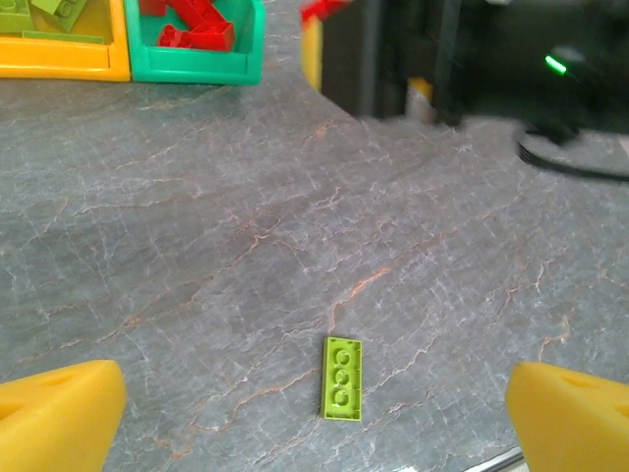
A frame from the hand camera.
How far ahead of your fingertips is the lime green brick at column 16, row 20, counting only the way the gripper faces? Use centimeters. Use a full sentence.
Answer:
The along-axis distance from the fingertips to the lime green brick at column 16, row 20 works out to 30.7 cm.
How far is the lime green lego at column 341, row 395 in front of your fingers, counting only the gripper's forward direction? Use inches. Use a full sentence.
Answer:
The forward offset of the lime green lego at column 341, row 395 from the gripper's fingertips along the gripper's pointing direction is 6.3 in.
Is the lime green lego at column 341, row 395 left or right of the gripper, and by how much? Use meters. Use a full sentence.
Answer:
The TCP must translate sideways to align with the lime green lego at column 341, row 395, by 0.023 m to the right.
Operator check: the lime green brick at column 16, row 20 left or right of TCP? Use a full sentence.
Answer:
Relative to the end effector, the lime green brick at column 16, row 20 falls on the left.
